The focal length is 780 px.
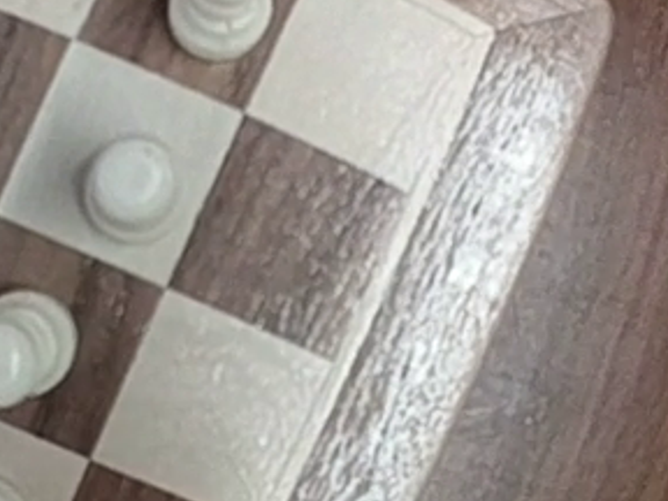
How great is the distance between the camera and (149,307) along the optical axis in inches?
4.71

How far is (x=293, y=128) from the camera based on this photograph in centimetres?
12.5

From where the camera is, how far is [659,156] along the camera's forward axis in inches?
6.67

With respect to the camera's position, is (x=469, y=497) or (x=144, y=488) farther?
(x=469, y=497)

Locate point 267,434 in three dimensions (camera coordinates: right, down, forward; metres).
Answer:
(-0.011, 0.030, 0.124)

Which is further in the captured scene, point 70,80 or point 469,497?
point 469,497

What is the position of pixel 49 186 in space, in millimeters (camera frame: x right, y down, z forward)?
(-44, -11, 116)

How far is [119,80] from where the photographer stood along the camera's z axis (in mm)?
118

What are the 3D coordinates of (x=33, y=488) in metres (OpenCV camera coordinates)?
(-0.048, 0.038, 0.115)

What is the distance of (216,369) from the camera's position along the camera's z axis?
0.122 meters

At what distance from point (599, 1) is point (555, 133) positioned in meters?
0.028

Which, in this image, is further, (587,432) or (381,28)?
(587,432)

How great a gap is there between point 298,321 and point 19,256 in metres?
0.045

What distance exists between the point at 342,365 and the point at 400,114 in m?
0.042

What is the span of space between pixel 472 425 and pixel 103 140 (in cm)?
9.3

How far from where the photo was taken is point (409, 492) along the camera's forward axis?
0.130 meters

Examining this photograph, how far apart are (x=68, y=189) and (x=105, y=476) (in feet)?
0.153

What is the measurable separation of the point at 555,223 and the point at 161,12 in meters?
0.091

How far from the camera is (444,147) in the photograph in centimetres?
13.1

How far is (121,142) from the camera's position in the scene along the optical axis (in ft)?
0.372

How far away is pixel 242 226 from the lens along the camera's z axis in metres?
0.123
